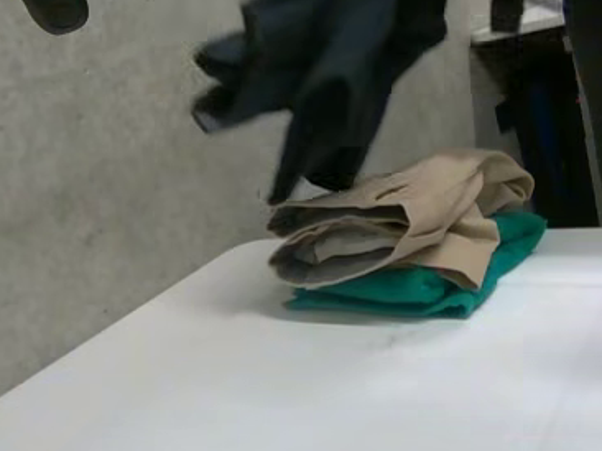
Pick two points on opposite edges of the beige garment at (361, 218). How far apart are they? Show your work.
Actual size ≈ 20.2 cm
Opposite edges: (272, 218), (487, 218)
Size in the image = 487 - 272 = 215 px
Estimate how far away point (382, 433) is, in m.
0.437
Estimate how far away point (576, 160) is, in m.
1.709
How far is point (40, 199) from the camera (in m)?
0.723
